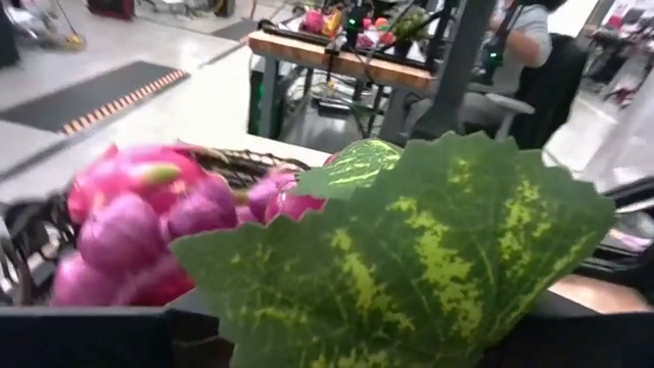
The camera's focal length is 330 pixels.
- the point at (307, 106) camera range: 2.5 m
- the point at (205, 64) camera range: 3.4 m
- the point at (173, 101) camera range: 2.6 m
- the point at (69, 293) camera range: 0.2 m
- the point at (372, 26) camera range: 1.7 m
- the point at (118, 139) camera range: 2.1 m
